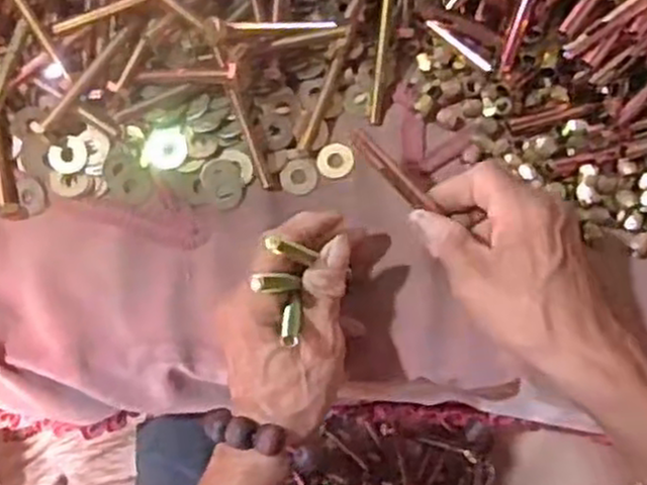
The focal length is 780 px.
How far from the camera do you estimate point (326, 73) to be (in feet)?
1.747

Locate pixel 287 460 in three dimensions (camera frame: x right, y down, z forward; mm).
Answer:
(-20, 119, 429)

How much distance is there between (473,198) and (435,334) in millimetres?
94

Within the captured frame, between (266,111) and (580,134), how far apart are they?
0.690ft

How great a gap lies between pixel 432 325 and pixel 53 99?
292mm

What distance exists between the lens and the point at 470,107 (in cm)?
53.6

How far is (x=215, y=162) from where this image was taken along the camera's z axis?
1.719ft

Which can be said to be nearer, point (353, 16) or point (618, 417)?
point (618, 417)

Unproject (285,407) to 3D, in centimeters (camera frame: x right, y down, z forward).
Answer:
(-2.1, 9.2, 43.6)

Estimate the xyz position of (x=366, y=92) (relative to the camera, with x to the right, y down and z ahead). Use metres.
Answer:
(0.030, -0.104, 0.542)

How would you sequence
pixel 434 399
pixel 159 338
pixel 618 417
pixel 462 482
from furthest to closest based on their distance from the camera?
pixel 462 482, pixel 434 399, pixel 159 338, pixel 618 417

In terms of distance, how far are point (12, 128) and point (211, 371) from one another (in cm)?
20.8

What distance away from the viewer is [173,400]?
503mm

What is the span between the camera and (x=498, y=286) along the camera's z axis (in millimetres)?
431

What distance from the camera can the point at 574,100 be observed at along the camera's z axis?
530mm

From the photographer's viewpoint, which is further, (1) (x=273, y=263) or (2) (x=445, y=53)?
(2) (x=445, y=53)

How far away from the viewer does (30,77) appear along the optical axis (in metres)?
0.527

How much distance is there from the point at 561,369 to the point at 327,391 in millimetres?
128

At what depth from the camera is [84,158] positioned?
0.514m

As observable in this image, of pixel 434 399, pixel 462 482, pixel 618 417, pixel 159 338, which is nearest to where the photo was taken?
pixel 618 417

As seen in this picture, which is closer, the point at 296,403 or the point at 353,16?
the point at 296,403

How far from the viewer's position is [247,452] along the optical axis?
43.2 cm

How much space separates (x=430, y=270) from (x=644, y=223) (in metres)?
0.145
